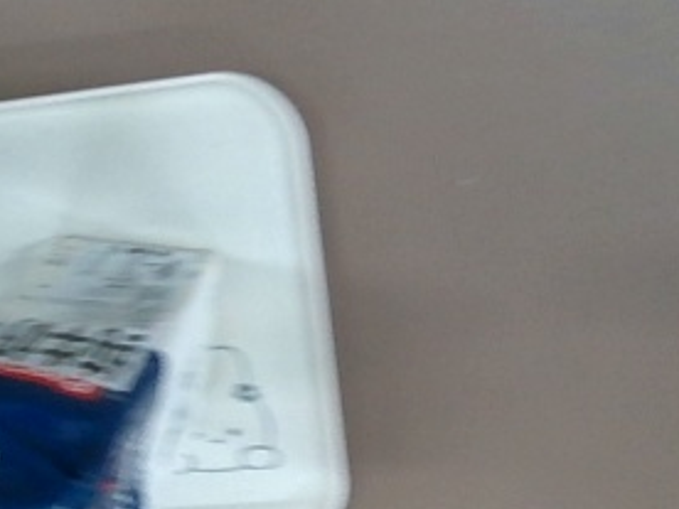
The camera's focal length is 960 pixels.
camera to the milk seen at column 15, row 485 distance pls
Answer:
About 23.5 cm from the camera.
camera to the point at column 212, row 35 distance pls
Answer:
About 38.5 cm from the camera.
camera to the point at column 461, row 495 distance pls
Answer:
About 44.2 cm from the camera.
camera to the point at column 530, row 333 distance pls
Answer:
About 41.8 cm from the camera.
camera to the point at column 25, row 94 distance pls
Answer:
About 39.4 cm from the camera.
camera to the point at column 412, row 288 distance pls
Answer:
About 41.4 cm from the camera.
